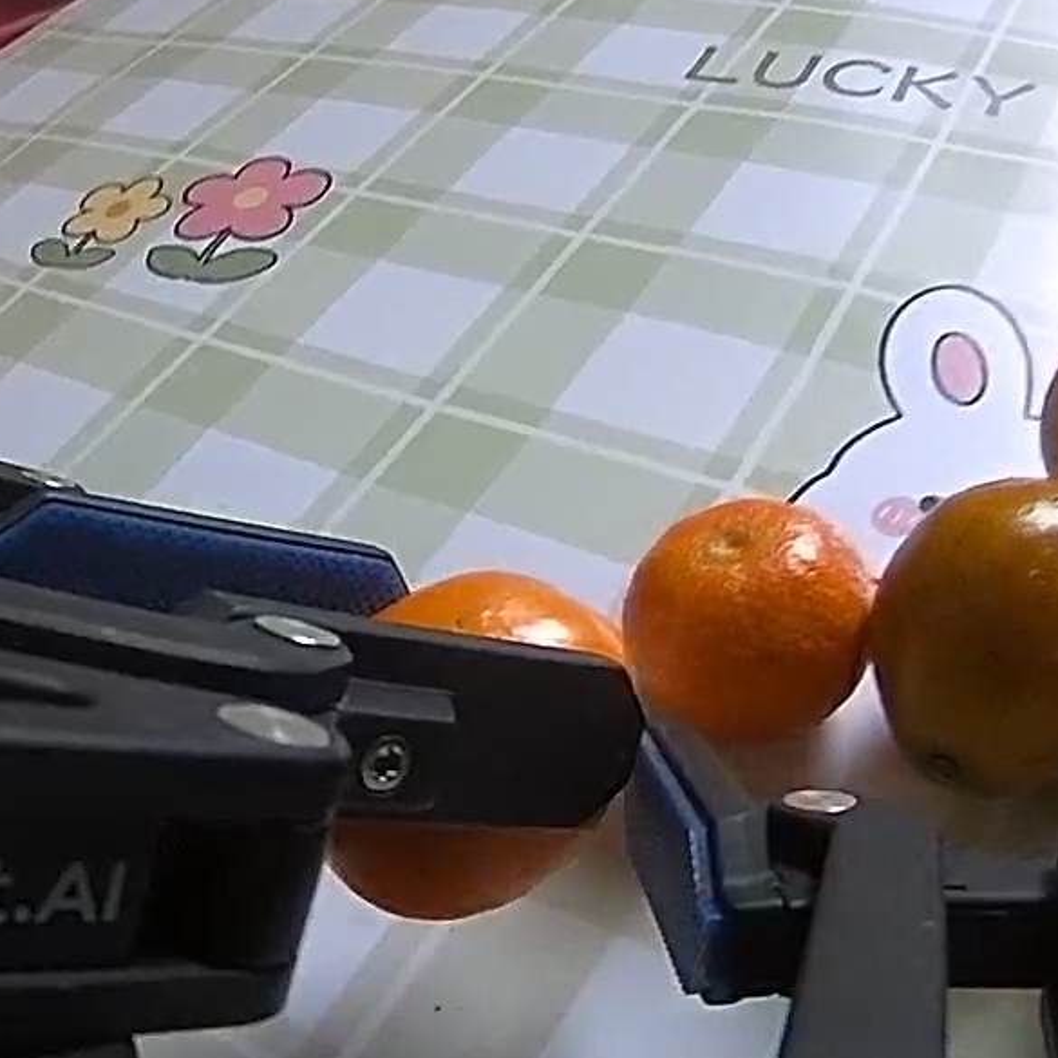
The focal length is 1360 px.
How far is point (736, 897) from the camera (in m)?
0.096
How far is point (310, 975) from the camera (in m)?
0.180
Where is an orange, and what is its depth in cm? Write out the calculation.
Location: (749, 603)
Edge pixels: (625, 603), (863, 634)
Size in the image = √((863 − 625)² + (634 − 603)²) = 240 px
True size ≈ 3.4 cm
Distance = focal length × true size ÷ size in the image = 1360 × 3.4 ÷ 240 = 19.3 cm
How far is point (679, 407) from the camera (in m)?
0.253
